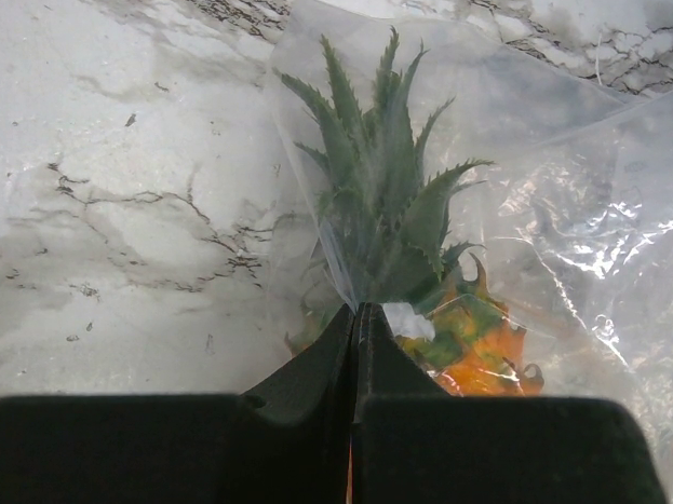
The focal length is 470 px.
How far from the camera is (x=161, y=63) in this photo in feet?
0.695

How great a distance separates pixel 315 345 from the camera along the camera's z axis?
0.106 metres

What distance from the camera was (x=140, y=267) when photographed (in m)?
0.211

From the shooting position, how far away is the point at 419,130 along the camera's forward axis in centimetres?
24.6

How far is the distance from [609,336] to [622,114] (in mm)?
140

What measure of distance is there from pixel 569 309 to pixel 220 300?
0.200 m

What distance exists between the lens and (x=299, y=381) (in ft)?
0.281

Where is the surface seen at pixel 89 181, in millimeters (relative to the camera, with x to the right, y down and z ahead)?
(-103, -29, 206)

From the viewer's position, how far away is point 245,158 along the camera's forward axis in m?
0.222

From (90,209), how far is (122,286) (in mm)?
35

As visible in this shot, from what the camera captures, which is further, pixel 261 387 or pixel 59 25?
pixel 59 25

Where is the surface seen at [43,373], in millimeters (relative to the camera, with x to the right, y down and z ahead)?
(-120, 50, 203)

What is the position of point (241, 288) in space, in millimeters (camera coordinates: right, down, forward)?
(-44, 17, 222)

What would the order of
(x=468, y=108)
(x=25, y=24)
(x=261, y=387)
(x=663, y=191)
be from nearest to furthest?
(x=261, y=387) → (x=25, y=24) → (x=468, y=108) → (x=663, y=191)

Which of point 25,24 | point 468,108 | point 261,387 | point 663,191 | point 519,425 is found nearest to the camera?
point 519,425

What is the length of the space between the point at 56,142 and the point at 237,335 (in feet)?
0.360

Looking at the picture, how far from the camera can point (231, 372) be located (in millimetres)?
222

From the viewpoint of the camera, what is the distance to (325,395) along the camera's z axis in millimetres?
79

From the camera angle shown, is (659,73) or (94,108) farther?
(659,73)

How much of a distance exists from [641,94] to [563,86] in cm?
6.4

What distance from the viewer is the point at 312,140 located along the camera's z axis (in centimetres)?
22.6

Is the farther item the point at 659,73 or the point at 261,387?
the point at 659,73

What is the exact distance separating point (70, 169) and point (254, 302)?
0.308 ft
